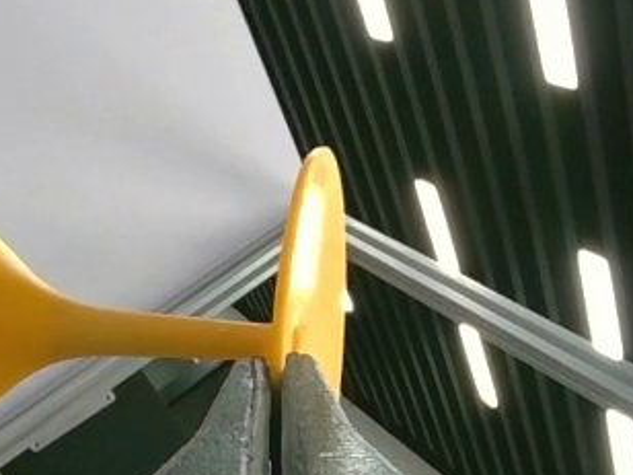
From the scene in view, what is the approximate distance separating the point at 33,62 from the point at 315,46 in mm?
2522

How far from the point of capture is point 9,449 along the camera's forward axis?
0.875 metres

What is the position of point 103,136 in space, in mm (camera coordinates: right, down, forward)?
(-203, -95, 840)

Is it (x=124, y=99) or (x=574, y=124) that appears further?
(x=574, y=124)

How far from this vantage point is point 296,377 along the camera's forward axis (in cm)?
12.5

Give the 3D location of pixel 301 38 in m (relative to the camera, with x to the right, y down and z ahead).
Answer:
(-0.060, -0.731, 3.281)

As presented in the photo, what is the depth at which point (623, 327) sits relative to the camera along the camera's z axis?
8.752 ft

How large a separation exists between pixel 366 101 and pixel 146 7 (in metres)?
2.395

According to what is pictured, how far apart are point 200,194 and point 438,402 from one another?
3.378m

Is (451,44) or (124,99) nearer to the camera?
(124,99)

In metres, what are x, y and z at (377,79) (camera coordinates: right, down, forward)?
(0.202, -0.534, 3.022)

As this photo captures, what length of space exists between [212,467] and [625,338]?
108.85 inches

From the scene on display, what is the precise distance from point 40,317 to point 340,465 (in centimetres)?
7.5

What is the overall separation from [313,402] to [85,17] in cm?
74.5

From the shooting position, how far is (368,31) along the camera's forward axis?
9.534 feet

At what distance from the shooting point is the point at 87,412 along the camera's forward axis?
1059 millimetres

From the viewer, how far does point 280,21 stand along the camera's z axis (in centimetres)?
332.8

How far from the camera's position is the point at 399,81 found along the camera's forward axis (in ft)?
9.602

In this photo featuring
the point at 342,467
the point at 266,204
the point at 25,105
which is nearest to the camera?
the point at 342,467

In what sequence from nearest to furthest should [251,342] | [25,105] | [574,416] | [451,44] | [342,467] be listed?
1. [342,467]
2. [251,342]
3. [25,105]
4. [451,44]
5. [574,416]

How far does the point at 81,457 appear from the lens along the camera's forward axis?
41.48 inches

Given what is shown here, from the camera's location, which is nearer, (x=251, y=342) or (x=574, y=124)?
(x=251, y=342)

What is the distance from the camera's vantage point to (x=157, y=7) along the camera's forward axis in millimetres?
832
